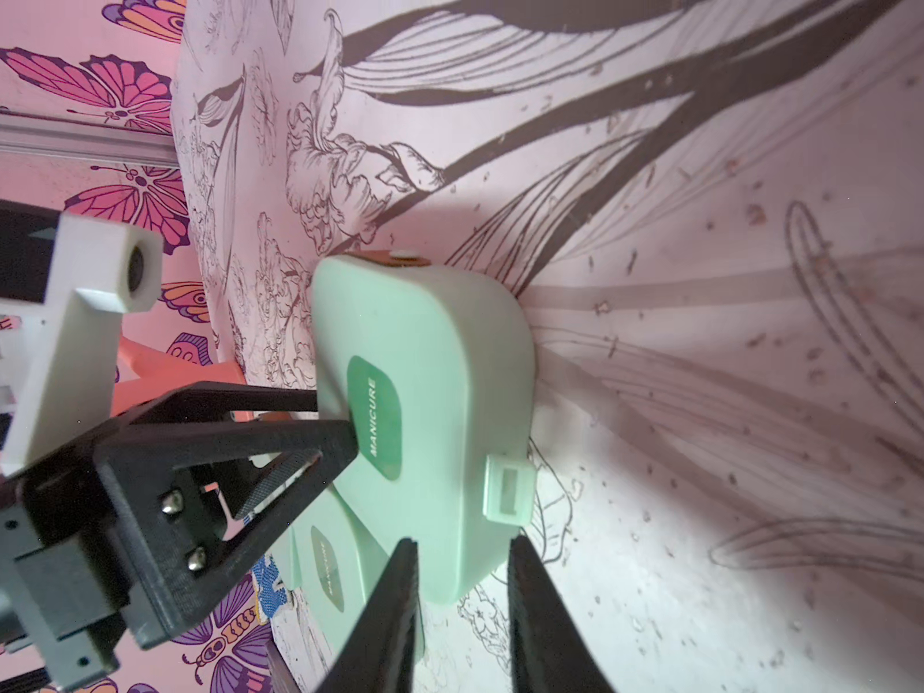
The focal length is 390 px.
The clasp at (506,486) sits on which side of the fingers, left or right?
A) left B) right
B
